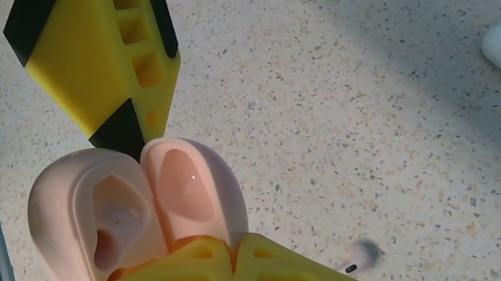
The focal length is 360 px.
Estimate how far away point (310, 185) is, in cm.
26.1
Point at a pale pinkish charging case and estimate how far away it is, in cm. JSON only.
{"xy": [108, 213], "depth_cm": 9.3}
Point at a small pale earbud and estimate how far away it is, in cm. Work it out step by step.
Location: (364, 252)
Opposite edges: (350, 252), (372, 266)
Apparent span = √((372 - 350)² + (266 - 252)²) = 26 px
Actual span ≈ 1.6 cm
Distance from the camera = focal length × actual span / apparent span = 360 × 1.6 / 26 = 22.2 cm
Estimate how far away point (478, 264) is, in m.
0.206
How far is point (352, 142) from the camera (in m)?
0.259
